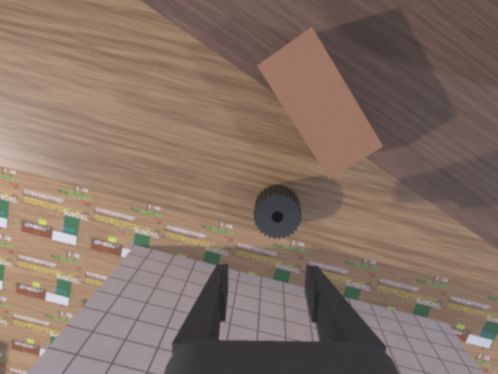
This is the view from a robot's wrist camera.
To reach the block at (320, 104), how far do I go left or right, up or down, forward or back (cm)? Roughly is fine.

Right 3 centimetres, up 8 centimetres, forward 4 centimetres

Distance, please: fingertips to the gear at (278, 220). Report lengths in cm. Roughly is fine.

Approximately 6 centimetres

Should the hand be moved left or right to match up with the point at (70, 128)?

Left

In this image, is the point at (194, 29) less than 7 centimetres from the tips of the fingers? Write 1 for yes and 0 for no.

0

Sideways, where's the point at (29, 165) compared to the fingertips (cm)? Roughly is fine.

Left 16 centimetres

